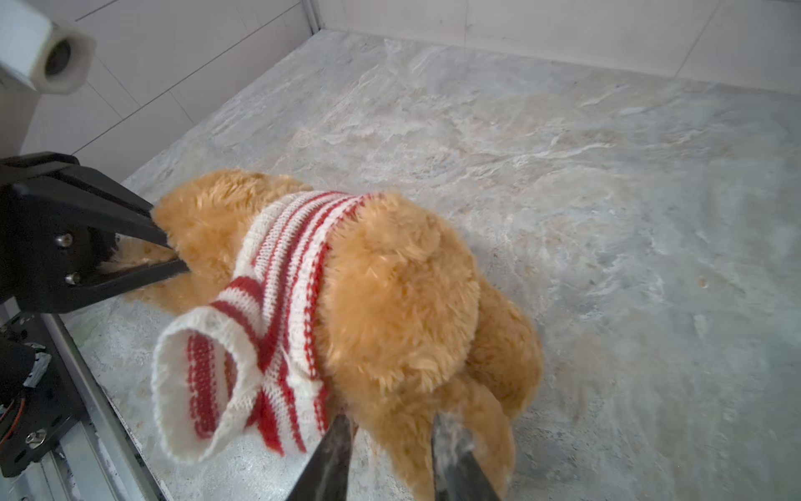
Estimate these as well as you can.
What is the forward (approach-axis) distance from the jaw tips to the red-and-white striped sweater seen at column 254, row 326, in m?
0.032m
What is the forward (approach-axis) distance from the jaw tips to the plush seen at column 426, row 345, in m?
0.018m
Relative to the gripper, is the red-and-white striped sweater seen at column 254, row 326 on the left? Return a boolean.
True
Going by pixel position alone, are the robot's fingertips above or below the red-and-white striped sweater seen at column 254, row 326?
Below
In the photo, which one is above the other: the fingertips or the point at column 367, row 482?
The fingertips
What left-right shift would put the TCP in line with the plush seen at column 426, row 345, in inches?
Right by 0.6in
